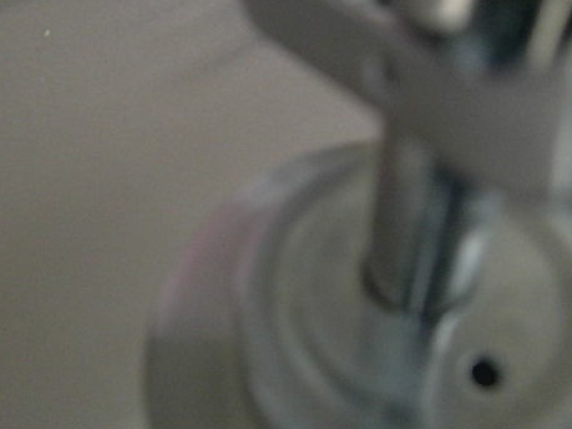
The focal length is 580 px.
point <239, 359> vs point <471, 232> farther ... point <239, 359>
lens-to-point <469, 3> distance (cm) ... 6.8
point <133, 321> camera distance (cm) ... 33.2
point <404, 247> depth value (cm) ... 11.0
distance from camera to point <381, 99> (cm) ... 8.6
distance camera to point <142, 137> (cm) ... 26.9
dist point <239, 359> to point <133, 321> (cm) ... 21.7
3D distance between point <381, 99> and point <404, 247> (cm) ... 3.5
